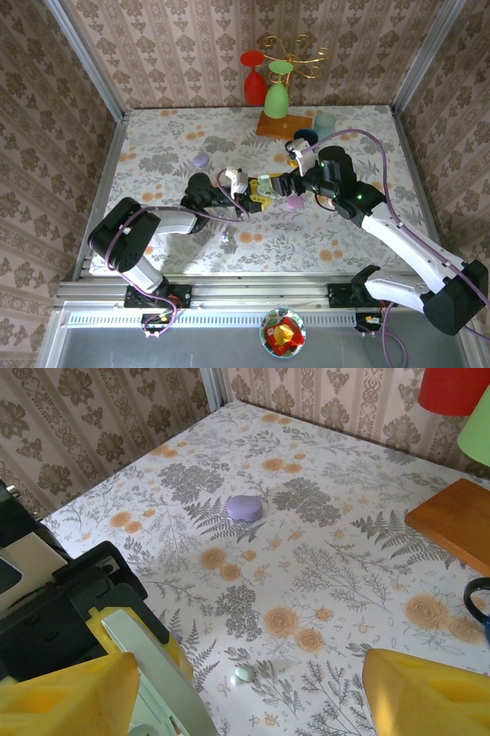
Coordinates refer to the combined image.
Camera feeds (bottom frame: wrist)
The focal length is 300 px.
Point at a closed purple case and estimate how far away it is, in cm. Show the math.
Location: (245, 507)
Endpoints: (226, 508), (263, 508)
Apparent span = 263 - 226 = 37 px
True span ≈ 5.9 cm
Distance from the camera = focal length × true span / apparent span = 300 × 5.9 / 37 = 47.8 cm
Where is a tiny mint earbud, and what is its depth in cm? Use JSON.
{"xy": [245, 673], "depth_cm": 33.2}
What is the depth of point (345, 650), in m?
0.341
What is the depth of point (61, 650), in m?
0.155
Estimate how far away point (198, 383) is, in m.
0.780
